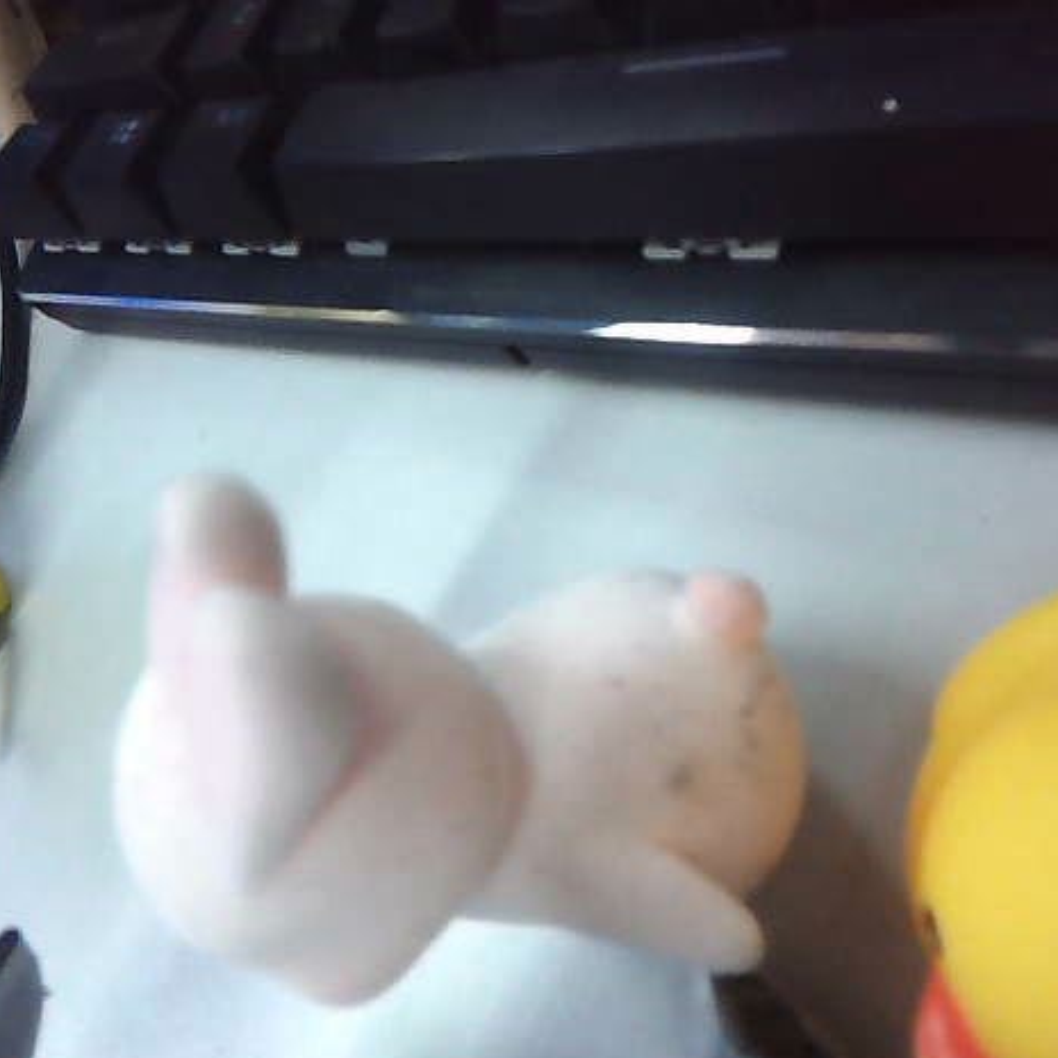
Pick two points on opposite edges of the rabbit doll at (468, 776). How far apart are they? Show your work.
Actual size ≈ 5.8 cm
Opposite edges: (129, 710), (789, 840)
Size in the image = sqrt((789 - 129)^2 + (840 - 710)^2) = 673 px
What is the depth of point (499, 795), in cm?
8.4
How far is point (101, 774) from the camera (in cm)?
15.2
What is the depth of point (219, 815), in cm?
7.5
